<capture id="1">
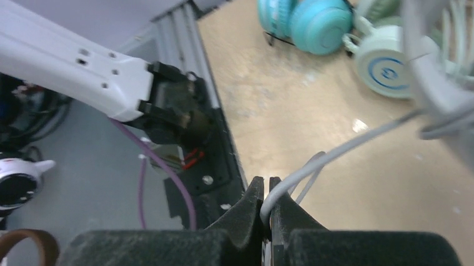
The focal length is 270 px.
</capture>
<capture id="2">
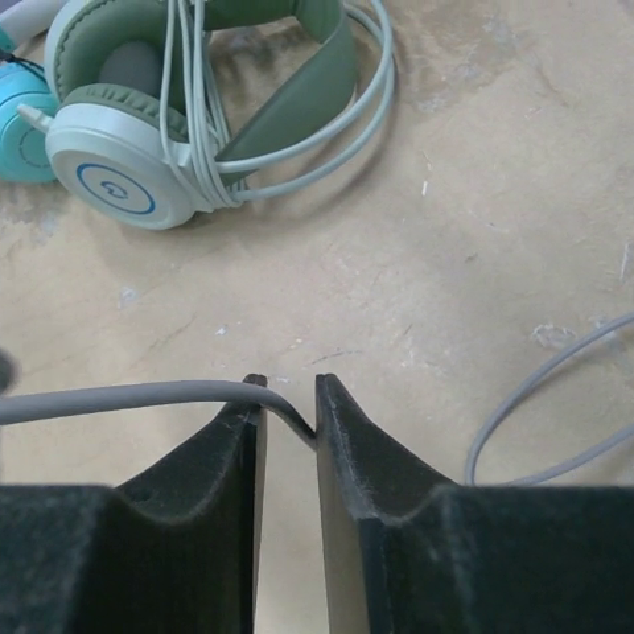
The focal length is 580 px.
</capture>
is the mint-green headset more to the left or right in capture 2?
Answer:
Left
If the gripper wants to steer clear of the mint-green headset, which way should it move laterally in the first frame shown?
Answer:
Left
